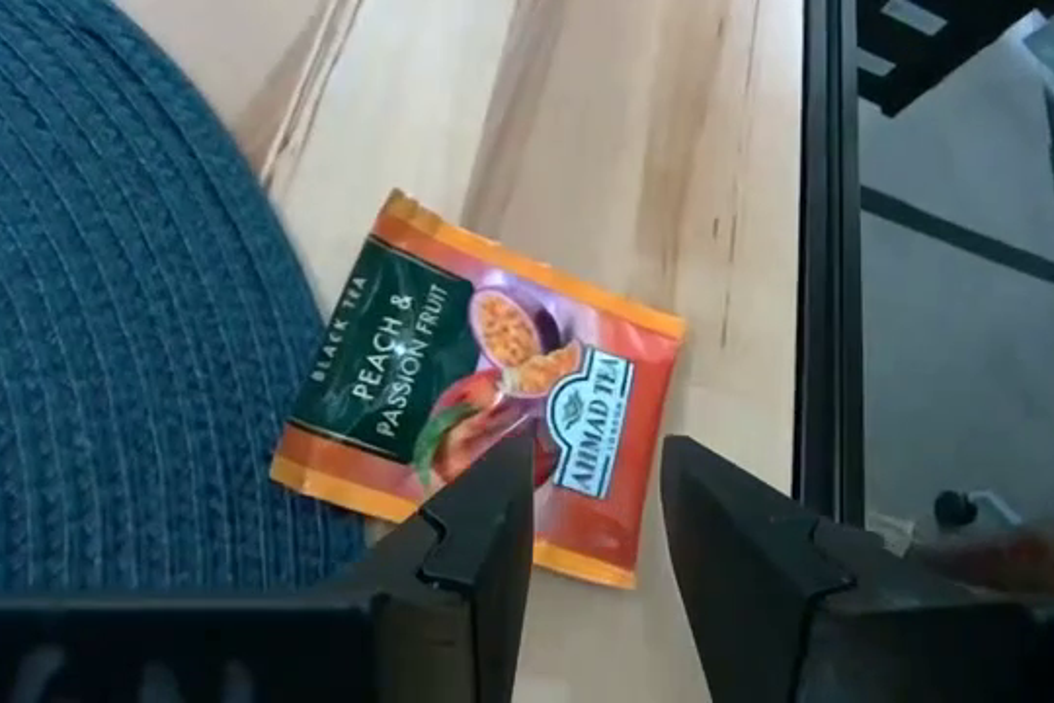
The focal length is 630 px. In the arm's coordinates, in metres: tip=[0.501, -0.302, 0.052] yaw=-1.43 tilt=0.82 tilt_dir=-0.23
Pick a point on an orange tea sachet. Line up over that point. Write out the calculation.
Orange tea sachet: at (481, 348)
Going straight down, the gripper lands at: (560, 492)
Offset right in the picture ≈ -0.018 m
Offset up in the picture ≈ 0.028 m
Picture right, in the arm's axes = (cos(yaw), sin(yaw)) = (cos(-1.43), sin(-1.43)) = (0.140, -0.990)
Picture up, in the arm's axes = (-sin(yaw), cos(yaw)) = (0.990, 0.140)
Move = offset right × picture right + offset up × picture up = -0.018 × (0.140, -0.990) + 0.028 × (0.990, 0.140) = (0.025, 0.022) m
New position = tip + move = (0.501, -0.302) + (0.025, 0.022) = (0.526, -0.280) m
Length of the move = √(0.025² + 0.022²) = 0.033 m
Lined up before the move (within 0.02 m)? 0.033 ≥ 0.02, so no
